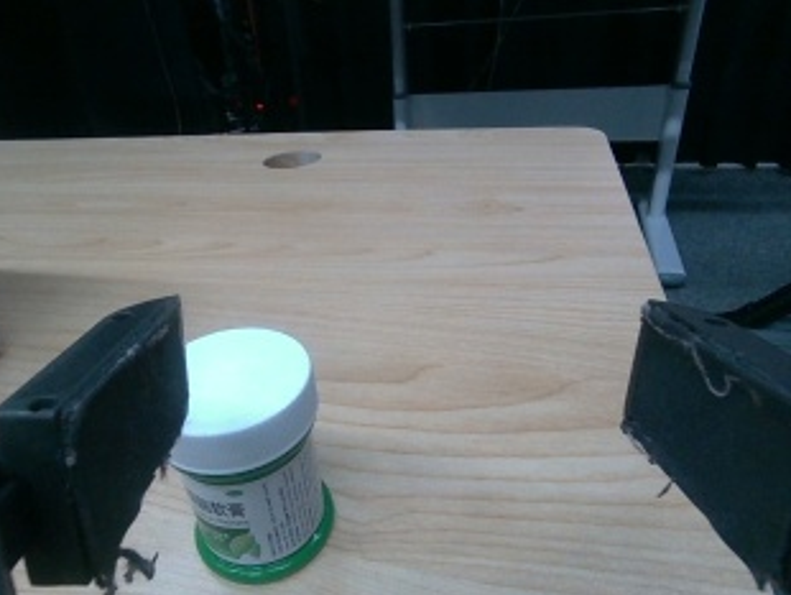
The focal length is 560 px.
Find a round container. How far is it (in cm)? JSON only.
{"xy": [246, 463], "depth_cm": 12.2}
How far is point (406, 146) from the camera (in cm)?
46.7
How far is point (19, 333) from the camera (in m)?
0.264
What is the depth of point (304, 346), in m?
0.234
